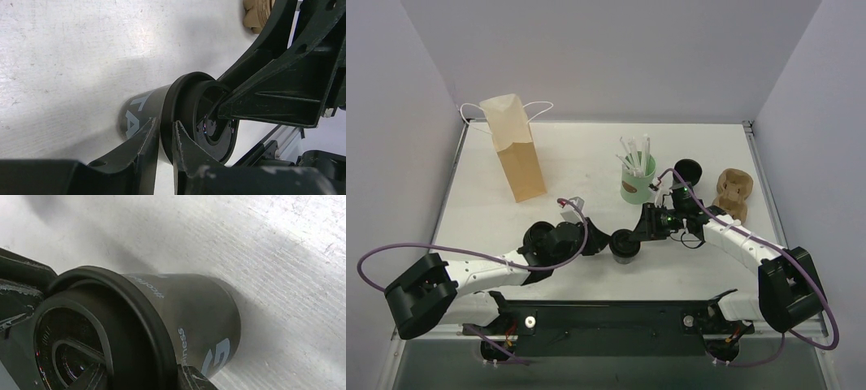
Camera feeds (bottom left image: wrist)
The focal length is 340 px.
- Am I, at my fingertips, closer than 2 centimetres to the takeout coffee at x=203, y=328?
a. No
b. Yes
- a.
